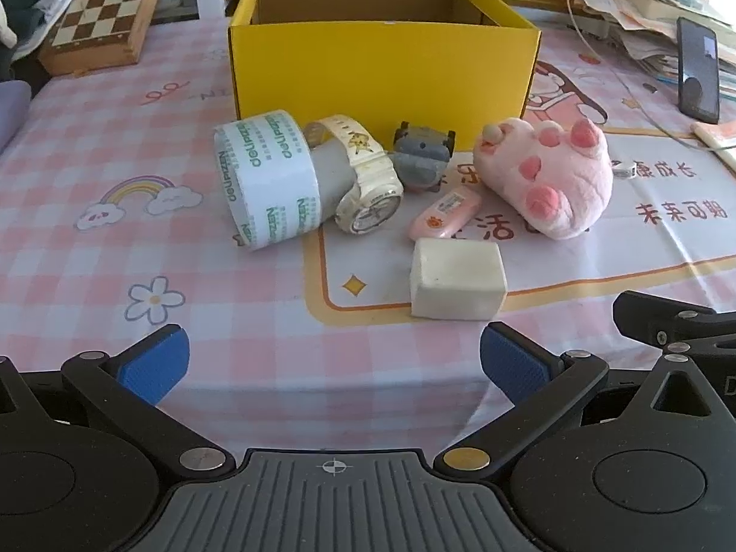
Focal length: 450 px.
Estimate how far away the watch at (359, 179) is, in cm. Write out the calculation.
Physical size ~ 7.9 cm
Edge pixels: (337, 115), (377, 227)
Apparent size = sqrt((377 - 337)**2 + (227 - 115)**2) = 119 px
Distance = focal length * physical size / apparent size = 450 * 7.9 / 119 = 29.9 cm
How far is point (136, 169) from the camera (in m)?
0.368
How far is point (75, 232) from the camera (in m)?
0.311
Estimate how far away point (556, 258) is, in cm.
29.8
